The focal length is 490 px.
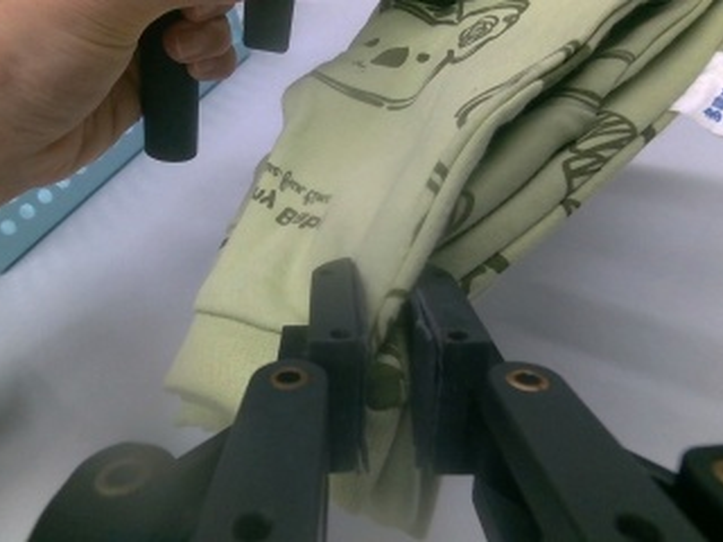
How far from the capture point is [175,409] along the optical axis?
22.0 centimetres

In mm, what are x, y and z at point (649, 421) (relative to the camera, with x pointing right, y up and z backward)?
(100, -52, -175)

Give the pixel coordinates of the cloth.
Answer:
(396, 145)

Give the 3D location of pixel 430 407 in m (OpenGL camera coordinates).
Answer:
(0.011, -0.023, -0.082)

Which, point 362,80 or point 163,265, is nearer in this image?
point 362,80

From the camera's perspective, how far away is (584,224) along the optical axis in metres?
0.23

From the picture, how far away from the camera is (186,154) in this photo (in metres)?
0.22

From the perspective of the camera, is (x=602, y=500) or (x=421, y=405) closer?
(x=602, y=500)

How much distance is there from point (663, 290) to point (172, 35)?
216mm

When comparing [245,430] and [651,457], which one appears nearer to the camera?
[245,430]

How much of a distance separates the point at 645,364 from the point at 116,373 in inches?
9.27

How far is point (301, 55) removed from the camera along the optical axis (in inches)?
15.39

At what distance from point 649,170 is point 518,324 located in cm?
10.6

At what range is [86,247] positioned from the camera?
1.007 ft

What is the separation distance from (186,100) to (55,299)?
16.3cm

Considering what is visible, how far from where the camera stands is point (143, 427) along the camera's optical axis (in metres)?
0.22

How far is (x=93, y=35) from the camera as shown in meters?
0.14

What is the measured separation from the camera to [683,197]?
0.23 m
